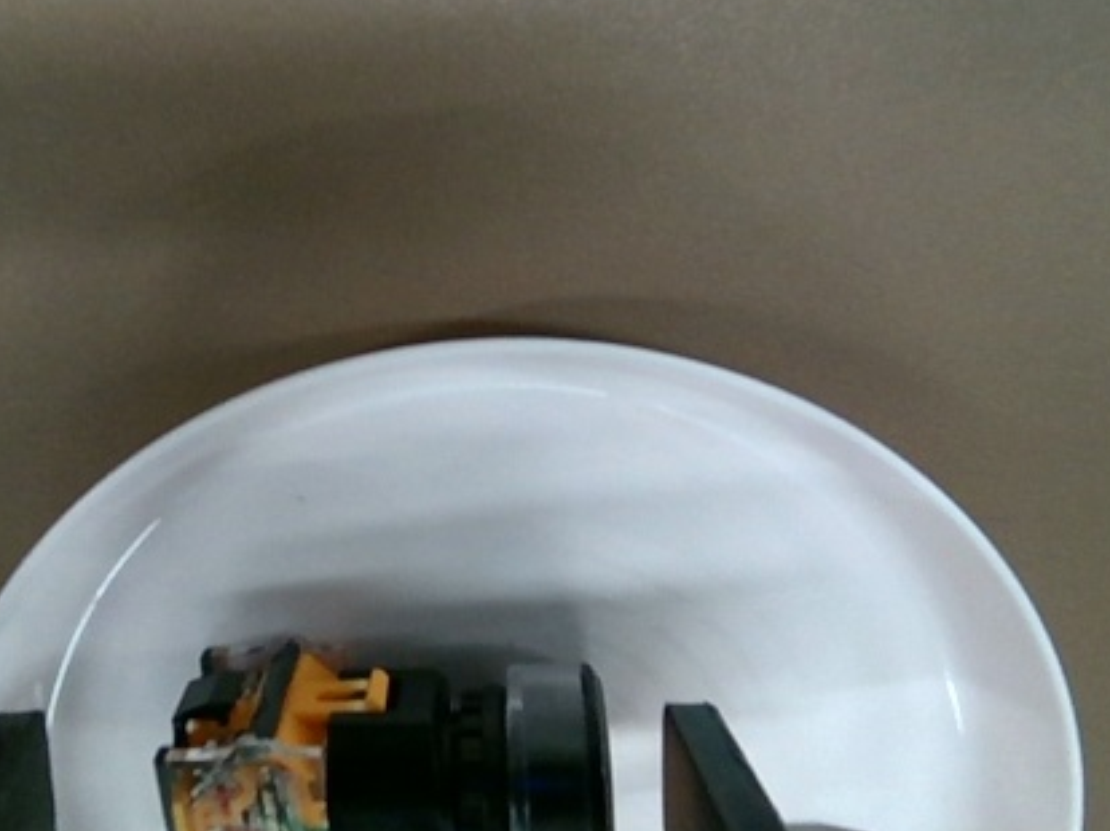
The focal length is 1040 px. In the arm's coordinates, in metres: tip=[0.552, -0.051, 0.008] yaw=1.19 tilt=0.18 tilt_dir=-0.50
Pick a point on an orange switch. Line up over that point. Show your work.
Orange switch: pixel (379, 794)
Spot straight below the gripper: (355, 724)
Offset right in the image ≈ 0.004 m
Offset up in the image ≈ -0.003 m
Image right, in the arm's axes = (cos(yaw), sin(yaw)) = (cos(1.19), sin(1.19)) = (0.372, 0.928)
Image up, in the arm's axes = (-sin(yaw), cos(yaw)) = (-0.928, 0.372)
Move = offset right × image right + offset up × image up = 0.004 × (0.372, 0.928) + (-0.003) × (-0.928, 0.372) = (0.004, 0.003) m
Goal = tip + move = (0.552, -0.051) + (0.004, 0.003) = (0.556, -0.048) m
Distance to move = √(0.004² + 0.003²) = 0.005 m
Lined up already (within 0.02 m)? 0.005 < 0.02, so yes
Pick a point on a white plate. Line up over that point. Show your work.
White plate: pixel (634, 478)
Spot straight below the gripper: (355, 724)
Offset right in the image ≈ 0.045 m
Offset up in the image ≈ 0.036 m
Image right, in the arm's axes = (cos(yaw), sin(yaw)) = (cos(1.19), sin(1.19)) = (0.372, 0.928)
Image up, in the arm's axes = (-sin(yaw), cos(yaw)) = (-0.928, 0.372)
Move = offset right × image right + offset up × image up = 0.045 × (0.372, 0.928) + 0.036 × (-0.928, 0.372) = (-0.017, 0.055) m
Goal = tip + move = (0.552, -0.051) + (-0.017, 0.055) = (0.535, 0.004) m
Distance to move = √((-0.017)² + 0.055²) = 0.058 m
Lined up already (within 0.02 m)? 0.058 ≥ 0.02, so no
